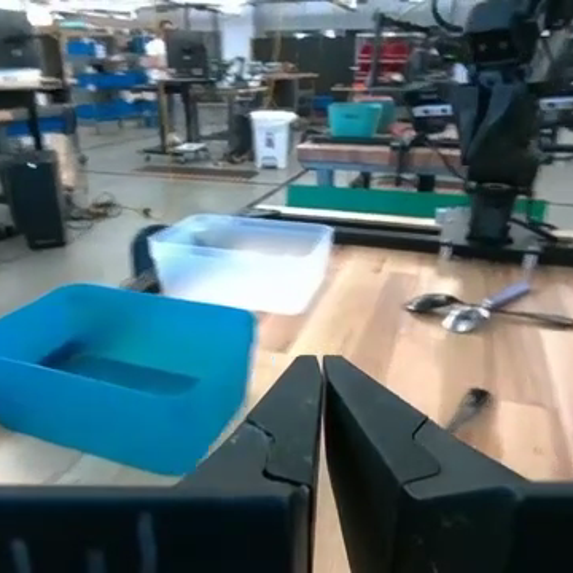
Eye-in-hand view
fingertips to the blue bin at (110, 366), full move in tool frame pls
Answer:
left 6.2 in, then down 6.4 in, then forward 12.1 in
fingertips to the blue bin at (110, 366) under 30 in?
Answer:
yep
